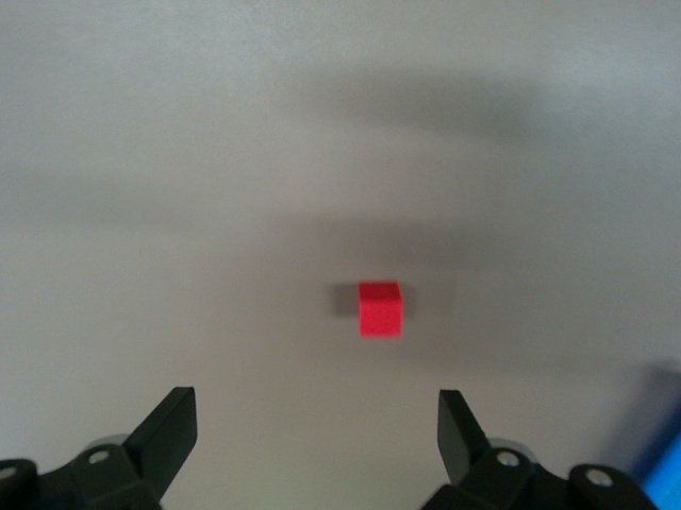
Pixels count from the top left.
1. If I'm the end effector, what's the offset to the small bright red plastic cube near (381,307) from my fingertips? Reply in plain English.
Roughly 4.0 centimetres right, 0.9 centimetres up and 16.6 centimetres forward.
